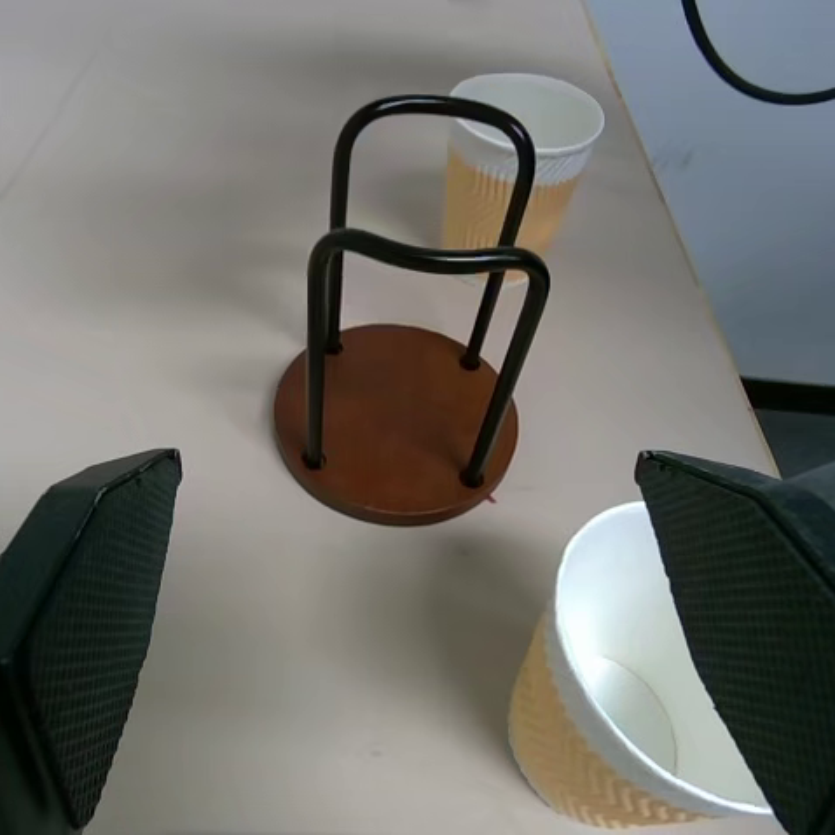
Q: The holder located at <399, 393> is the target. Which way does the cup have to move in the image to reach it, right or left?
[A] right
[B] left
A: B
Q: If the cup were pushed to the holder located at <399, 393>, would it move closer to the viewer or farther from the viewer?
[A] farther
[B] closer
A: A
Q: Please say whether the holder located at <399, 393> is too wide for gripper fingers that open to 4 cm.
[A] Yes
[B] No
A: A
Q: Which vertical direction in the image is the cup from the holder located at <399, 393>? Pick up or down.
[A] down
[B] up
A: A
